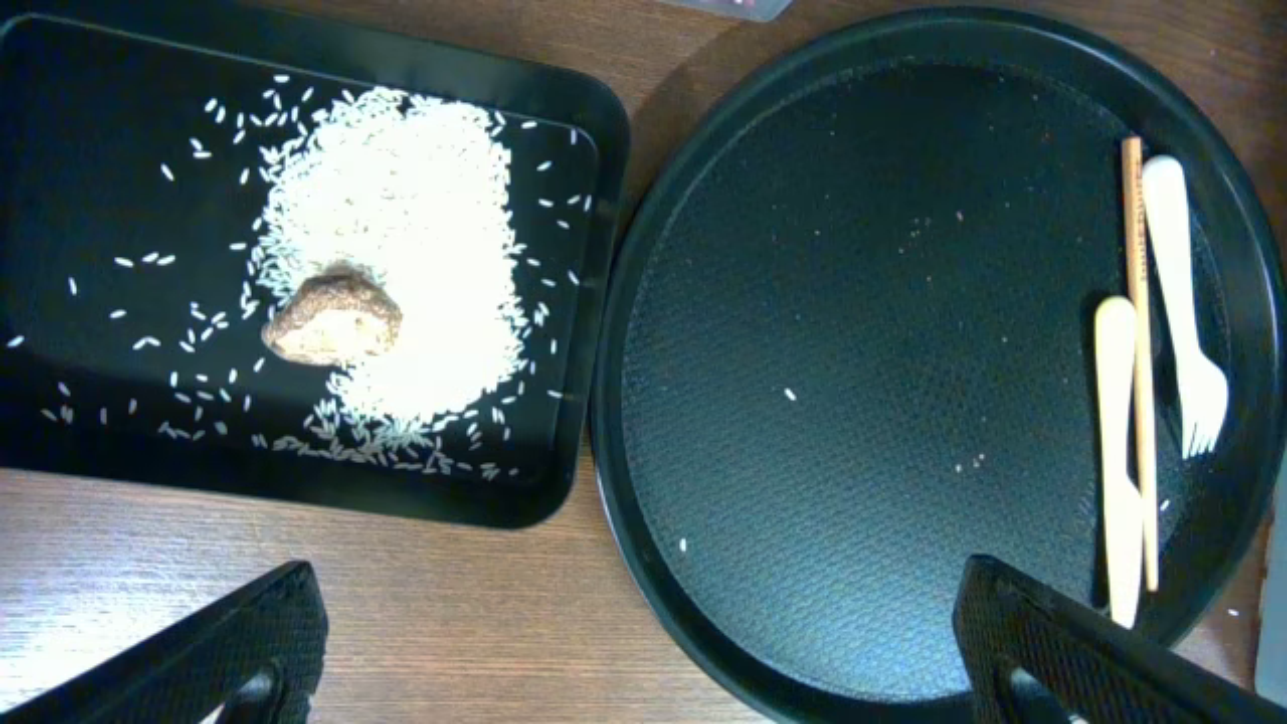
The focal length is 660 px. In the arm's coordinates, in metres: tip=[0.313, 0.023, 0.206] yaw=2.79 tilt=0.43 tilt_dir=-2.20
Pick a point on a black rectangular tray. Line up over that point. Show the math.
Black rectangular tray: pixel (101, 121)
Spot straight below the gripper: (588, 423)
Error right in the image ≈ -0.206 m
Error up in the image ≈ 0.125 m
Image right, in the arm's axes = (cos(yaw), sin(yaw)) = (cos(2.79), sin(2.79)) = (-0.939, 0.344)
Image up, in the arm's axes = (-sin(yaw), cos(yaw)) = (-0.344, -0.939)
Move = error right × image right + error up × image up = -0.206 × (-0.939, 0.344) + 0.125 × (-0.344, -0.939) = (0.150, -0.188) m
Target = tip + move = (0.313, 0.023) + (0.150, -0.188) = (0.463, -0.165) m
Length of the move = √(0.150² + (-0.188)²) = 0.241 m
Already lined up (within 0.02 m)? 0.241 ≥ 0.02, so no
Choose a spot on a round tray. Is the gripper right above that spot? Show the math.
Round tray: pixel (845, 405)
Spot straight below the gripper: (588, 423)
Error right in the image ≈ 0.129 m
Error up in the image ≈ 0.005 m
Image right, in the arm's axes = (cos(yaw), sin(yaw)) = (cos(2.79), sin(2.79)) = (-0.939, 0.344)
Image up, in the arm's axes = (-sin(yaw), cos(yaw)) = (-0.344, -0.939)
Move = error right × image right + error up × image up = 0.129 × (-0.939, 0.344) + 0.005 × (-0.344, -0.939) = (-0.123, 0.040) m
Target = tip + move = (0.313, 0.023) + (-0.123, 0.040) = (0.190, 0.063) m
Length of the move = √((-0.123)² + 0.040²) = 0.129 m
Lined up (within 0.02 m)? 0.129 ≥ 0.02, so no
